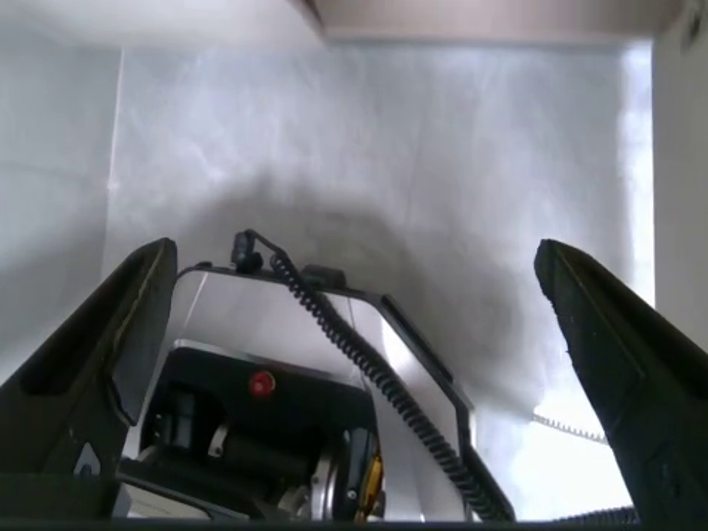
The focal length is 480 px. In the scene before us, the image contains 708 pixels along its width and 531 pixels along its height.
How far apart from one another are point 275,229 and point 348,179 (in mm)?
148

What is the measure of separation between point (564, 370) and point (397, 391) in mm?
279

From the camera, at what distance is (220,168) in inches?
31.38

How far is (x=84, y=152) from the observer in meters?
0.79

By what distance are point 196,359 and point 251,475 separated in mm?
152

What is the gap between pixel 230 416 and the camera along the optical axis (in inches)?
22.68

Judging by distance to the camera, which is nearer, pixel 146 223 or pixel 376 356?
pixel 376 356

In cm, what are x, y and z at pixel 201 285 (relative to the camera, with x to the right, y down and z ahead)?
(-18.6, 2.4, 57.8)

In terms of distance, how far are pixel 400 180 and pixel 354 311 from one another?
25.8 cm

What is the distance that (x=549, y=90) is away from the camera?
2.121ft

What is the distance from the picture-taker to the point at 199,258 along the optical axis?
828mm

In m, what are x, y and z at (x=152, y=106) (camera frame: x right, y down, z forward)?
(-0.349, -0.275, 0.814)

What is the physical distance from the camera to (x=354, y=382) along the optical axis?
1.795ft

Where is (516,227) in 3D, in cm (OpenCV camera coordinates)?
(22.1, -5.1, 67.2)

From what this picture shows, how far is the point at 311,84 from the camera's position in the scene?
0.73 m

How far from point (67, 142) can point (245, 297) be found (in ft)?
1.48

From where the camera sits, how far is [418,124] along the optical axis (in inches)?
27.47

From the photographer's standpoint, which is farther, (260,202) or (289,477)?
(260,202)

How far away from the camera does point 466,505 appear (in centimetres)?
53.6

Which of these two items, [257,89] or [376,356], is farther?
[257,89]

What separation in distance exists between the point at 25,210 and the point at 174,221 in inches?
8.89
